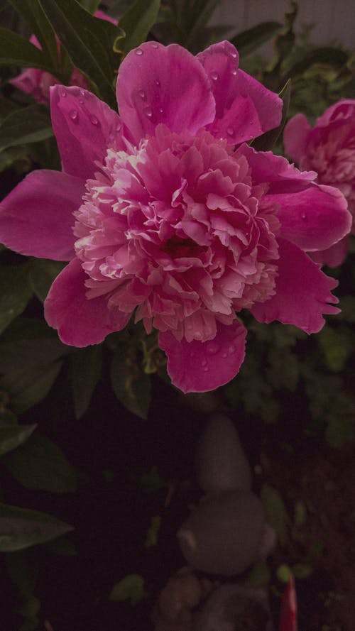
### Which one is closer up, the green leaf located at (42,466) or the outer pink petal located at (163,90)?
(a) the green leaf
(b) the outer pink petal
b

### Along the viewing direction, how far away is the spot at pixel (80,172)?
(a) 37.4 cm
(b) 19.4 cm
a

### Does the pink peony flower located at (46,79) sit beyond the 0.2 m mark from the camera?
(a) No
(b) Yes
b

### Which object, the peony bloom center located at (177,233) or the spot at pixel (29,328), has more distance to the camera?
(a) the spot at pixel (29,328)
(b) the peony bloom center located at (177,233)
a

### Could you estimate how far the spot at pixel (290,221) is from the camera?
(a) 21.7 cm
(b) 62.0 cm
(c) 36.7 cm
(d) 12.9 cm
c

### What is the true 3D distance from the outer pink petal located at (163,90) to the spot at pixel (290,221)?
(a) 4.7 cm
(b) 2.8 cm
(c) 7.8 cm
c

